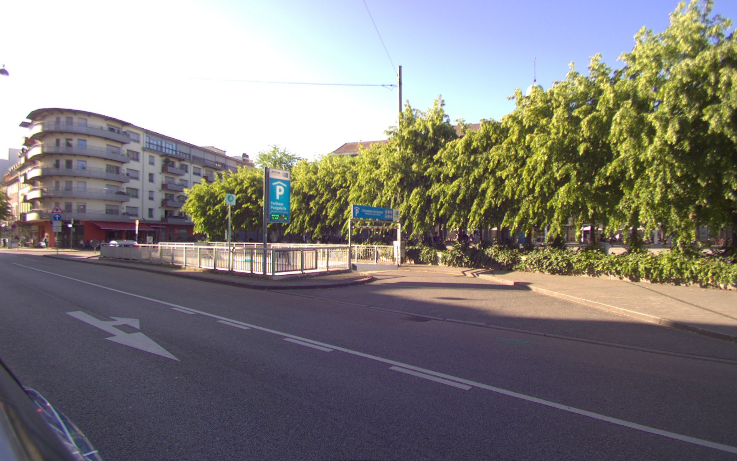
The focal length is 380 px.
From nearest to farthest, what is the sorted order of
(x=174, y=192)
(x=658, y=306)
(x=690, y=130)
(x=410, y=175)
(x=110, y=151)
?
(x=658, y=306) < (x=690, y=130) < (x=410, y=175) < (x=110, y=151) < (x=174, y=192)

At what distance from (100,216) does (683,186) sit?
61478 mm

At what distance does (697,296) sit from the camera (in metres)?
9.41

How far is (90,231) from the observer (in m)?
52.9

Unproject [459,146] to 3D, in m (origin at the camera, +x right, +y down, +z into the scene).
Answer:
(4.37, -3.66, 17.34)

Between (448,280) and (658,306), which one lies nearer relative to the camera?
(658,306)

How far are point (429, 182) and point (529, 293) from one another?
9.22 m

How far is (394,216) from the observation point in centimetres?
1895

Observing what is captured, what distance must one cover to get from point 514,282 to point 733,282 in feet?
18.0

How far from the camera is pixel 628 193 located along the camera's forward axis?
11.9 meters

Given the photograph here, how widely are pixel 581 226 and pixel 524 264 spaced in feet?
9.31

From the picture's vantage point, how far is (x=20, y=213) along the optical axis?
6544 cm

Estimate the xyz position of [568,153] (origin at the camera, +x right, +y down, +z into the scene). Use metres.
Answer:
(7.48, -2.69, 13.90)

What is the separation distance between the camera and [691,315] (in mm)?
7318

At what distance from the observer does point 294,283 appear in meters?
12.7

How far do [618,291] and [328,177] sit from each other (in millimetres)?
20850

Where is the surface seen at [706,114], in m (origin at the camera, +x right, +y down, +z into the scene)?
(8.75, -2.84, 9.75)

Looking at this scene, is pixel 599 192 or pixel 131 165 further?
pixel 131 165

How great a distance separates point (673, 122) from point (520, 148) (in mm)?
5557

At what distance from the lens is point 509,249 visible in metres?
17.1

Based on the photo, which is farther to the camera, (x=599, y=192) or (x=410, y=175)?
(x=410, y=175)

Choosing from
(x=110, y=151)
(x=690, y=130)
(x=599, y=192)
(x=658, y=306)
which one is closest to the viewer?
(x=658, y=306)

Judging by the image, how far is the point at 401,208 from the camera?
19.7 metres
